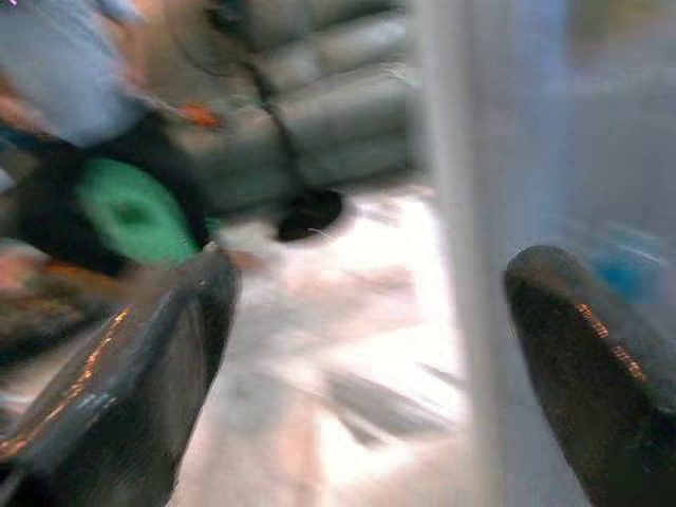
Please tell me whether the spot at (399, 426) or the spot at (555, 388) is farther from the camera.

The spot at (399, 426)

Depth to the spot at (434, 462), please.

838 mm

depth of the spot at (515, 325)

95 mm

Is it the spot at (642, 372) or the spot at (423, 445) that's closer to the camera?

The spot at (642, 372)

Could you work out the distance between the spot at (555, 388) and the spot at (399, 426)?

902 mm

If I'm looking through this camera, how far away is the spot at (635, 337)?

66 mm

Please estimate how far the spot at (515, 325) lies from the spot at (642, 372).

35 mm

